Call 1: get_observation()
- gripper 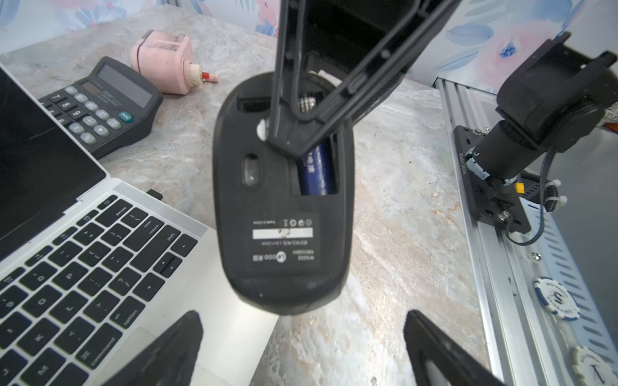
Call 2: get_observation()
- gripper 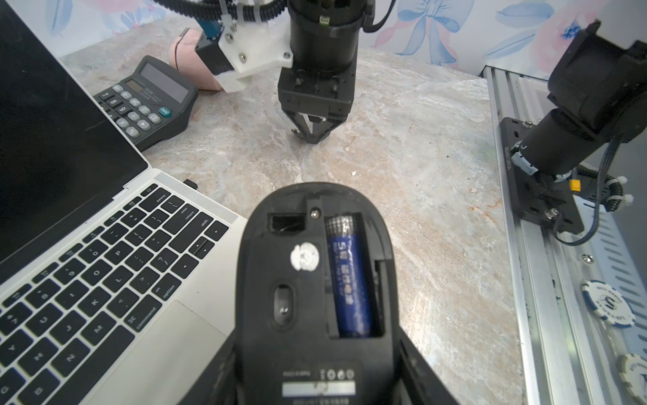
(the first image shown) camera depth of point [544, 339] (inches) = 8.0
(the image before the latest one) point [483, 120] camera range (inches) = 17.0
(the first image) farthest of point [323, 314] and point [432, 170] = point [432, 170]
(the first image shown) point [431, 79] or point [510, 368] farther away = point [431, 79]
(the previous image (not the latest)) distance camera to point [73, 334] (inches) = 5.9
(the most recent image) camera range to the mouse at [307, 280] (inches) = 3.0
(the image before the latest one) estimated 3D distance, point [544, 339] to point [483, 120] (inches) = 14.8
